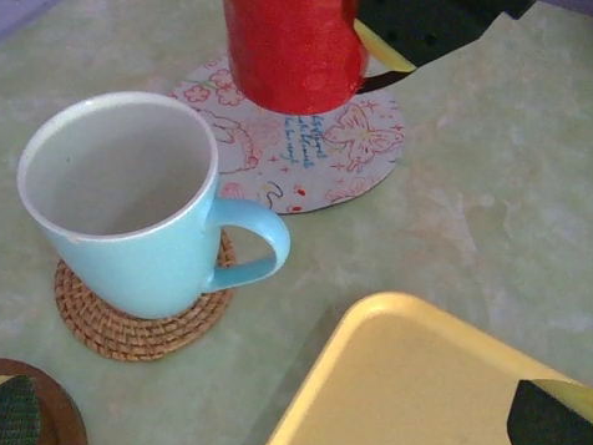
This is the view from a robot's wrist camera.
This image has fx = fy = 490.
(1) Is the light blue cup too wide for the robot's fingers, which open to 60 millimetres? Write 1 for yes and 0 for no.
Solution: 1
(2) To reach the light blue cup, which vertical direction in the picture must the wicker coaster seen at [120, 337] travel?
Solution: Up
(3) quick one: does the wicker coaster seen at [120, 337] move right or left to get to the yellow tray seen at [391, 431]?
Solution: Right
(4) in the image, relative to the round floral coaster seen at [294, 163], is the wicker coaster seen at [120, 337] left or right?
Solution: Left
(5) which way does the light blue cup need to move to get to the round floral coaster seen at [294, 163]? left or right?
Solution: Right
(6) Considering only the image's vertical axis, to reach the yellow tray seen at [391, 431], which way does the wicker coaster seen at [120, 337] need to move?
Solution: Down
